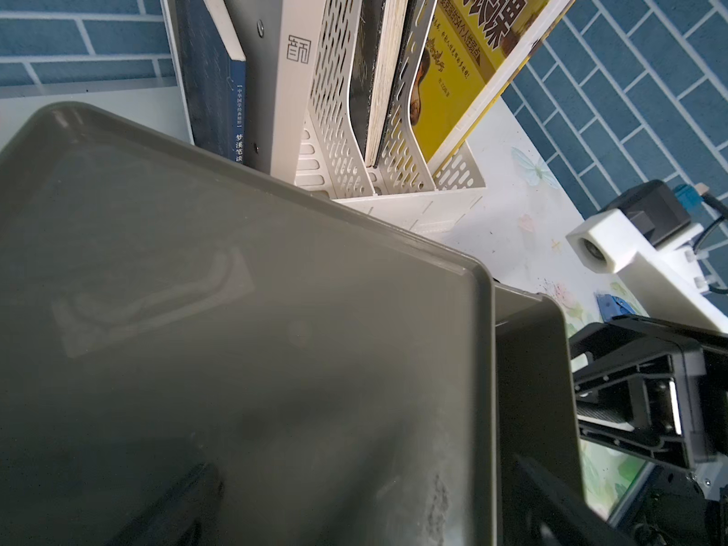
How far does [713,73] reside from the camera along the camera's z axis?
458 millimetres

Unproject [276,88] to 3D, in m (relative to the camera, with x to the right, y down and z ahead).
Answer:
(-0.055, -0.109, 0.200)

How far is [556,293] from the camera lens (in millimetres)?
492

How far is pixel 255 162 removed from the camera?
0.277 meters

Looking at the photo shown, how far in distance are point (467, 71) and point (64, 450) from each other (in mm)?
420

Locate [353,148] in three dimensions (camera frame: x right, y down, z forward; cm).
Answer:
(-1.2, -13.1, 35.6)

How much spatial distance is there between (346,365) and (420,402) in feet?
0.112

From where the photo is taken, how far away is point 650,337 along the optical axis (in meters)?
0.184

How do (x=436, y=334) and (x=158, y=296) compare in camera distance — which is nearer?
(x=158, y=296)

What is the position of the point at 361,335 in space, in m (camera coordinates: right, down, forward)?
(-0.001, 0.025, 0.127)

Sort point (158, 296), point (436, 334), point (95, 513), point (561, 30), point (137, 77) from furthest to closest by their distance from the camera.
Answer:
point (561, 30), point (137, 77), point (436, 334), point (158, 296), point (95, 513)

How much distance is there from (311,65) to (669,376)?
0.259 metres

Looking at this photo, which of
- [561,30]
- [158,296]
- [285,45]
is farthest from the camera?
[561,30]

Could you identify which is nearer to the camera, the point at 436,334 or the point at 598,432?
the point at 436,334

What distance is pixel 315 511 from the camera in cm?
9.8

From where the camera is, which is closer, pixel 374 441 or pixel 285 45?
pixel 374 441

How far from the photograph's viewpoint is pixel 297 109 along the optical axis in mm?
215

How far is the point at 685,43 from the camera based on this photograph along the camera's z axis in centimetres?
47.3

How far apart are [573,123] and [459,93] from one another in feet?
1.295

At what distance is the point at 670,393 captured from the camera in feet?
0.525

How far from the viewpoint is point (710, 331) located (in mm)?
170

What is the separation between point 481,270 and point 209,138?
0.276 meters

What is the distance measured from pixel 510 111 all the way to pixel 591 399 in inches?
26.70
